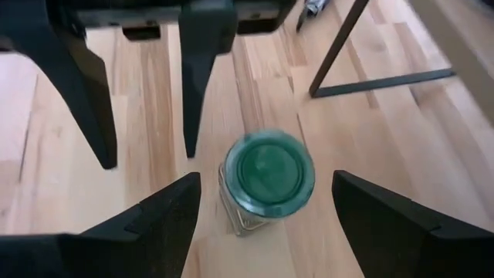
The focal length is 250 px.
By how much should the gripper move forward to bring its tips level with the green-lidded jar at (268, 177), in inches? The along-axis distance from the fingertips to the green-lidded jar at (268, 177) works out to 0.5 inches.
